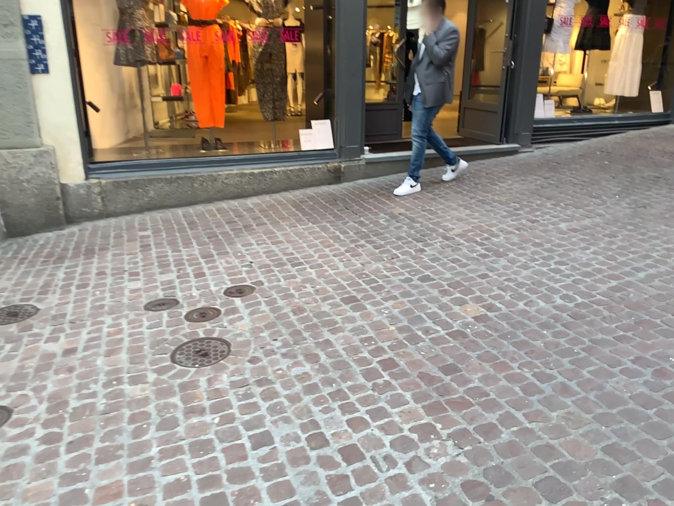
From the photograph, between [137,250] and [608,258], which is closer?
[608,258]

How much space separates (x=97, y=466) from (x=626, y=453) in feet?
6.12

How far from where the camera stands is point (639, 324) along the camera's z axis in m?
2.74

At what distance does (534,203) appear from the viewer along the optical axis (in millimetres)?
4742

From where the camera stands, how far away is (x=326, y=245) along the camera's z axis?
13.6ft

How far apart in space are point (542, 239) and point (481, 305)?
1.17m

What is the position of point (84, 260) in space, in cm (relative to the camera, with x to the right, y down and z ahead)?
(-182, 6, 411)

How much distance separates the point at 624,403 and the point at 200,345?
1.93 meters

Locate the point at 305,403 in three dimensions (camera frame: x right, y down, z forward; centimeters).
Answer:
(-11, 62, 231)

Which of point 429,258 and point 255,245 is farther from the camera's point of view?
point 255,245

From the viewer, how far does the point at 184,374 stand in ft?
8.46

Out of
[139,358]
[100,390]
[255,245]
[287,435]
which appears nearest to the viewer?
[287,435]

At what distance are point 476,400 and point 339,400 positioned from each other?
56 cm

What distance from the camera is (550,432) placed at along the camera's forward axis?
205cm

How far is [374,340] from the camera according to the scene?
278 centimetres

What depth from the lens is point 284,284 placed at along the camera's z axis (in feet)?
11.5

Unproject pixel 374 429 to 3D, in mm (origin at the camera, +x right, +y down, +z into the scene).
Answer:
(162, 671, 2127)

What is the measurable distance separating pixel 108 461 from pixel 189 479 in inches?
13.8

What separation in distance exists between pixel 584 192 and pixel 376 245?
215 centimetres

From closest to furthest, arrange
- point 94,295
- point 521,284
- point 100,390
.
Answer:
point 100,390
point 521,284
point 94,295

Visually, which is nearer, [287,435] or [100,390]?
[287,435]

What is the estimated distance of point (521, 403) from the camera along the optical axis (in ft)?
7.29

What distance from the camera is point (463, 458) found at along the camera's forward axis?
1946mm
